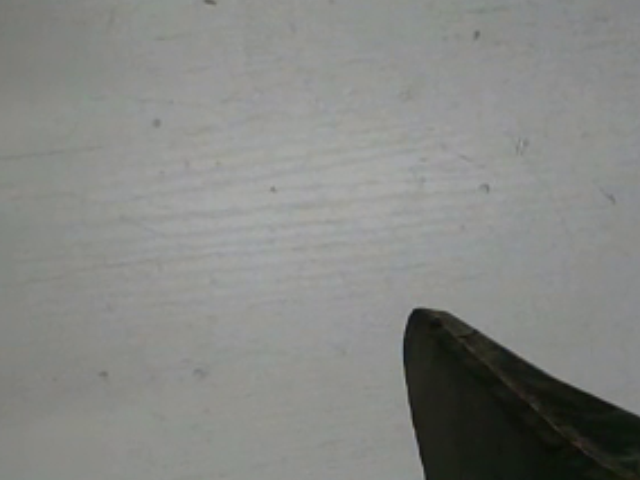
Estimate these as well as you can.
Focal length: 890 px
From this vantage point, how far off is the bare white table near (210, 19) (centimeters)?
Roughly 28.6 cm.
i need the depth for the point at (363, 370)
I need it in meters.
Roughly 0.343 m.
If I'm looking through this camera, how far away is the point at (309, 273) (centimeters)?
Roughly 32.4 cm.
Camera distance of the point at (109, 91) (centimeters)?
Roughly 28.2 cm.
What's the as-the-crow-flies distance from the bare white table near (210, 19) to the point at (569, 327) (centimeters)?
Roughly 18.8 cm.
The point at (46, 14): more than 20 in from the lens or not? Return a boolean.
False
